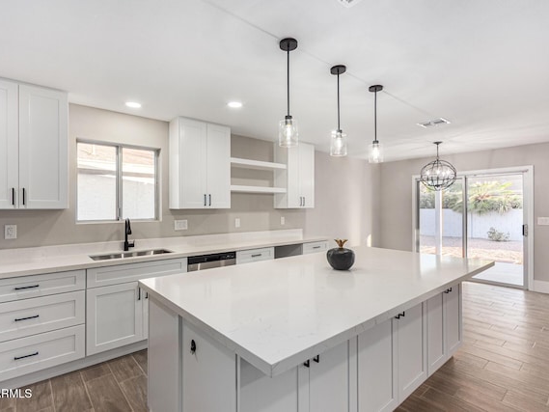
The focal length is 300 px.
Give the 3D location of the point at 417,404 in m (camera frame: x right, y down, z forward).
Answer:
(1.01, 1.40, 2.10)

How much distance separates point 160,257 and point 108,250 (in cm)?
71

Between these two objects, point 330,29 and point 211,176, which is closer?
point 330,29

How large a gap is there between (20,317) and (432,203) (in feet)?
21.6

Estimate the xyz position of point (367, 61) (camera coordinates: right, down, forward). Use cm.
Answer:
(67, -104, 214)

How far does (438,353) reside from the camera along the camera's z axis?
2280mm

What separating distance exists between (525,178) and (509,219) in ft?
2.39

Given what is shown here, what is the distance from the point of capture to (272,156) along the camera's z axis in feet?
15.4

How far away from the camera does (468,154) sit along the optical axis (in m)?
5.61

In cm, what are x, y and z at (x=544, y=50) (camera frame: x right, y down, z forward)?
(180, -104, 200)

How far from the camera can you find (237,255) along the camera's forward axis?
3479 mm

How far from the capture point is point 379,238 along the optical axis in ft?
22.9

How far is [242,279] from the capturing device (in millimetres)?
1944

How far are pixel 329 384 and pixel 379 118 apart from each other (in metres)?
3.00

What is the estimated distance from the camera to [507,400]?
7.02 feet

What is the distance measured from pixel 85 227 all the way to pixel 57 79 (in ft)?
4.60

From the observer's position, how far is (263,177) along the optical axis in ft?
15.0

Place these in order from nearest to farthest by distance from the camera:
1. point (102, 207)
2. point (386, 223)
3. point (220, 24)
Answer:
1. point (220, 24)
2. point (102, 207)
3. point (386, 223)

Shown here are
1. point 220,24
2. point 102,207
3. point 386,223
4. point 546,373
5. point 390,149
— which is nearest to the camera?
point 220,24

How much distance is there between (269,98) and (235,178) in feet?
5.11

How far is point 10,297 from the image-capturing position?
7.21ft

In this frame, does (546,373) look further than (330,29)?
Yes

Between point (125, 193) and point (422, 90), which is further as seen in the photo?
point (125, 193)
